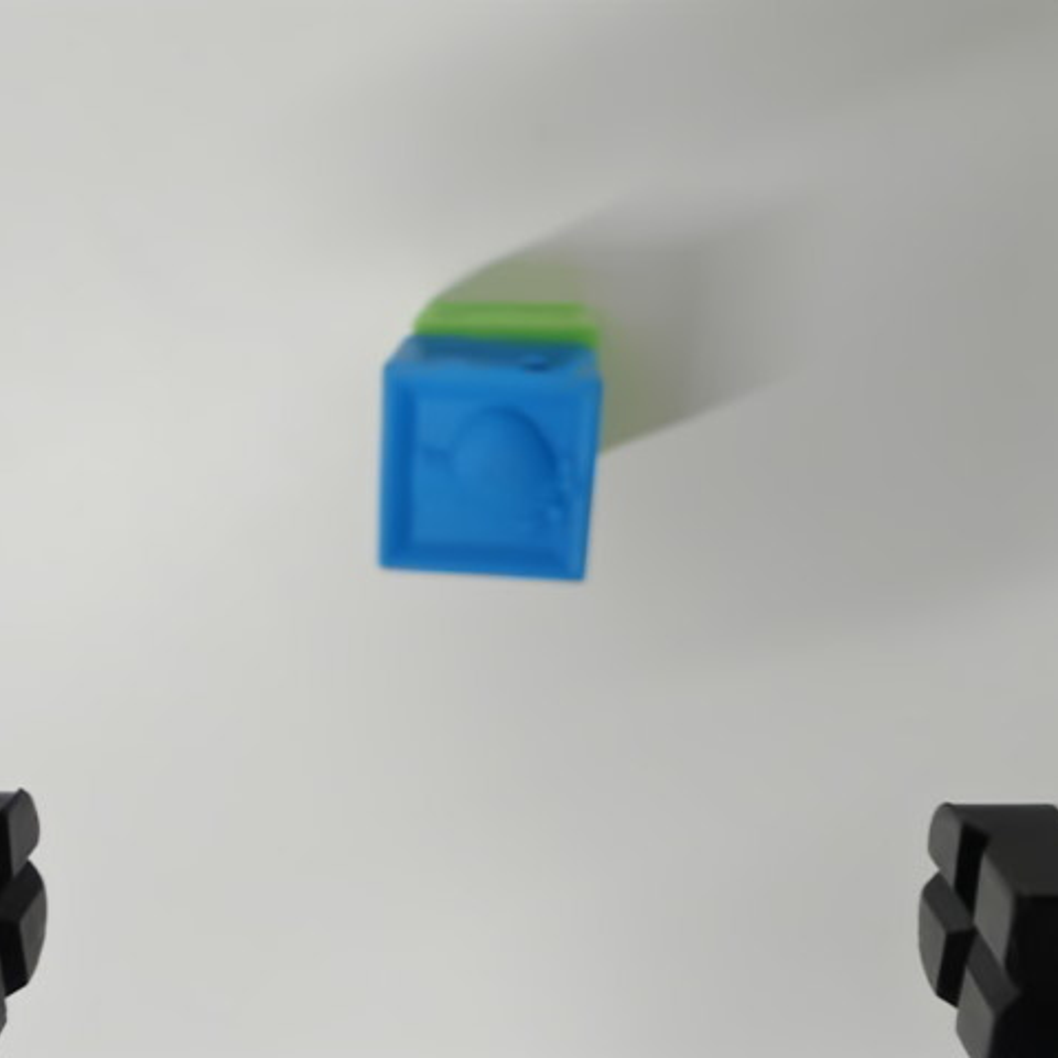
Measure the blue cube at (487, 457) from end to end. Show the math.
Actual size ≈ 6.5 cm
Endpoints: (481, 571), (495, 340)
Size in the image = √((495 - 481)² + (571 - 340)²) = 231 px
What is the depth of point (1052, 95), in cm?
34.9
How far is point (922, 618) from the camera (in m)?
0.40
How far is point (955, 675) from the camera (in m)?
0.41
